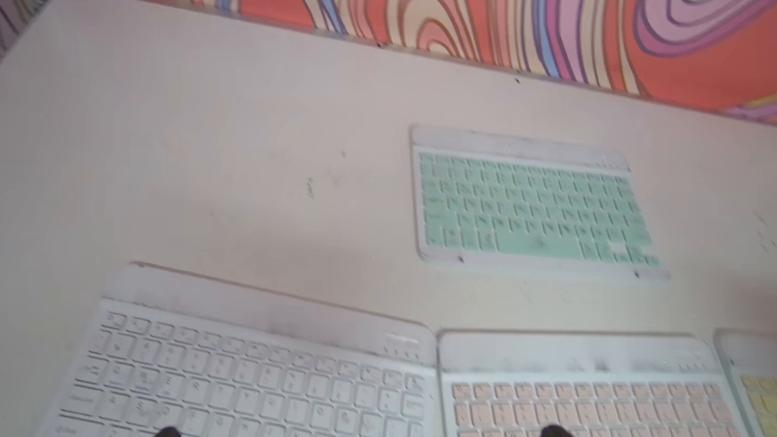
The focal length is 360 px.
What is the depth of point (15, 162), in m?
0.302
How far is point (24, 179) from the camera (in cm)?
29.6
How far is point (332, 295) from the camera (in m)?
0.289
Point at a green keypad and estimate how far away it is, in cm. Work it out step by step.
Location: (507, 208)
Edge pixels: (422, 198), (646, 225)
Apparent size = √((646 - 422)² + (225 - 198)²) = 226 px
Actual size ≈ 23.2 cm
Distance from the camera = focal length · actual size / apparent size = 360 · 23.2 / 226 = 37.0 cm
